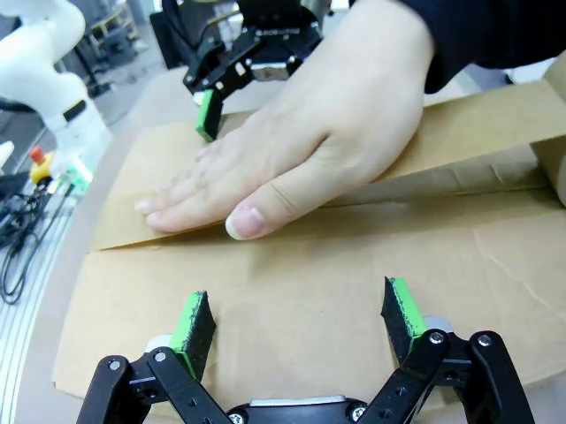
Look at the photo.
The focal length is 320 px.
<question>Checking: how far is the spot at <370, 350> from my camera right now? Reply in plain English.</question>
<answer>Its depth is about 13.1 cm.</answer>
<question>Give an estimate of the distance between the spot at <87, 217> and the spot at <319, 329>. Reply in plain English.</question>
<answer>Somewhere around 37.2 cm.</answer>
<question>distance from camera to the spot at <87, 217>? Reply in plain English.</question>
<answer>Approximately 38.2 cm.</answer>
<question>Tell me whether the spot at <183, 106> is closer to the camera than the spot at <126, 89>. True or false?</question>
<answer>True</answer>
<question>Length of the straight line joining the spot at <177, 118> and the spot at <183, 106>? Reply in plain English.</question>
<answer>Close to 4.5 cm.</answer>
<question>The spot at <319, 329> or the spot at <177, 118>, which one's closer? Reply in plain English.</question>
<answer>The spot at <319, 329> is closer to the camera.</answer>
